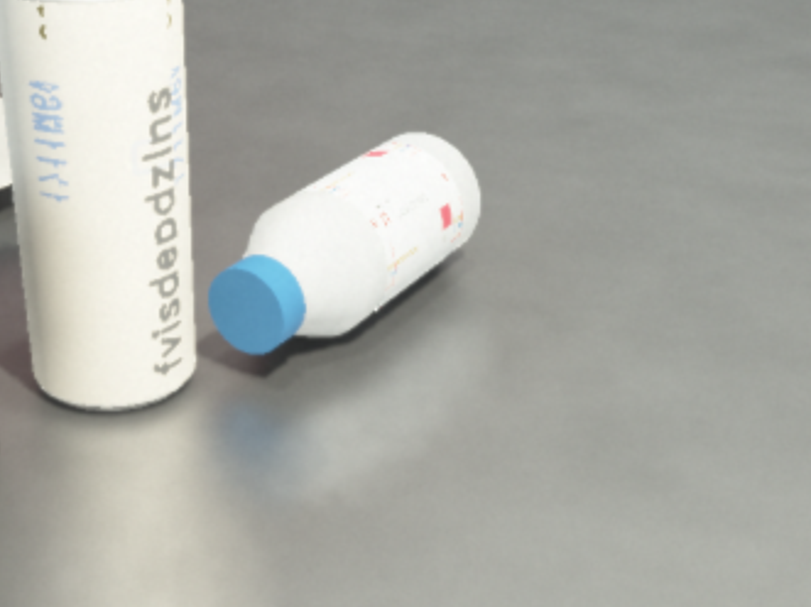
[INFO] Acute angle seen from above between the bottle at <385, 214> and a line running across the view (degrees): 61
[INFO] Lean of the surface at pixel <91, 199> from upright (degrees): 0
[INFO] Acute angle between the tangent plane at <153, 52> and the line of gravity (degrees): 0
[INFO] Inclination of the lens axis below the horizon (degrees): 27
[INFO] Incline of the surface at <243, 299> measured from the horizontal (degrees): 90
